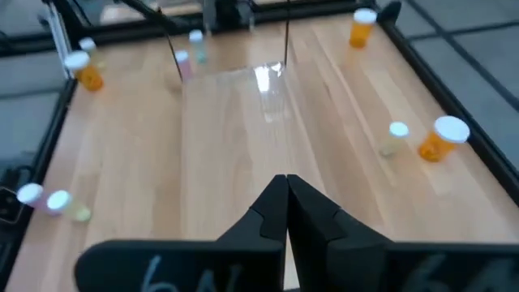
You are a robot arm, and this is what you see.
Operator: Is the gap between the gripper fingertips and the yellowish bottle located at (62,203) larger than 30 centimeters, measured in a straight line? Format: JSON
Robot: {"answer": true}
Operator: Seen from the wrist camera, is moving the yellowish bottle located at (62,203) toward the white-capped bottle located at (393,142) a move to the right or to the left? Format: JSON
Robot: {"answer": "right"}
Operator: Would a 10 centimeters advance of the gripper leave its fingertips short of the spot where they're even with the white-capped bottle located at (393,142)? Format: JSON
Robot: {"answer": true}
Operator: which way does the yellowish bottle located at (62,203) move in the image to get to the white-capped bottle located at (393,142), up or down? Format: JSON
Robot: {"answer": "up"}
